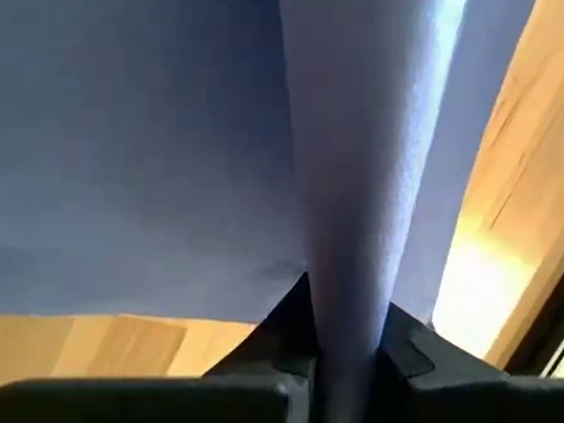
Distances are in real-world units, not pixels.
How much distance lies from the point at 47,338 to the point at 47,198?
5.5cm

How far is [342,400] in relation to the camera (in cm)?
6.9

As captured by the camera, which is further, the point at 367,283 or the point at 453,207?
the point at 453,207

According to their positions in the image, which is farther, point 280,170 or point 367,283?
point 280,170

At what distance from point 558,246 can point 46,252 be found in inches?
11.38

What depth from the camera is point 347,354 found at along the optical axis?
0.067 meters

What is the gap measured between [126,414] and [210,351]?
16.6 cm

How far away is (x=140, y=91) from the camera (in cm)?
14.5

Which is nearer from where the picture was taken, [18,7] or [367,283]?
[367,283]

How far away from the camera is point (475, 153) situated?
213mm

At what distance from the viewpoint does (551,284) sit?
0.281 metres

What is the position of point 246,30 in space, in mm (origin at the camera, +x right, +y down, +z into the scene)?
(-12, -64, 151)

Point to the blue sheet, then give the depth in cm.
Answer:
[350, 284], 6.4 cm

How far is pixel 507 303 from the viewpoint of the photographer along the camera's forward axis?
0.879 ft

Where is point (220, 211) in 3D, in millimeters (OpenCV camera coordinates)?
(-24, 0, 170)

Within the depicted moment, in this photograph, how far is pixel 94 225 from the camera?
0.504 feet

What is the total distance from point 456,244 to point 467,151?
0.053m

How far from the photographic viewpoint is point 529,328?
28.8 cm
